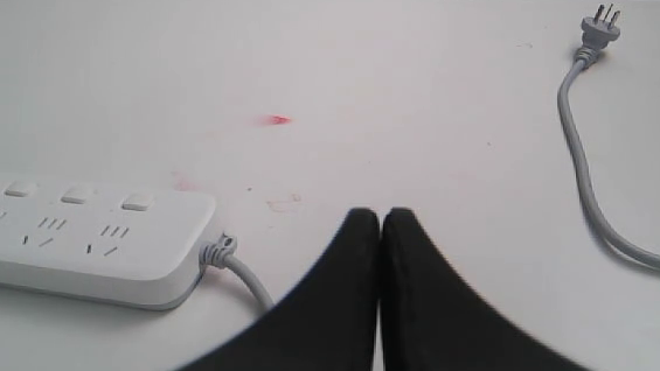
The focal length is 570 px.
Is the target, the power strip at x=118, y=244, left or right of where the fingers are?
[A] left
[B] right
A
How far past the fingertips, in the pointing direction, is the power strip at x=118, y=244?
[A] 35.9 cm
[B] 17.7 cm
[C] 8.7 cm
B
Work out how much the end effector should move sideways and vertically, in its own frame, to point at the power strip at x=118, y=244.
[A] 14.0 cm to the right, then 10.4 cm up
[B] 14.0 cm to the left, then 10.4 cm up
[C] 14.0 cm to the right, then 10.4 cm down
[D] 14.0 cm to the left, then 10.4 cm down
D
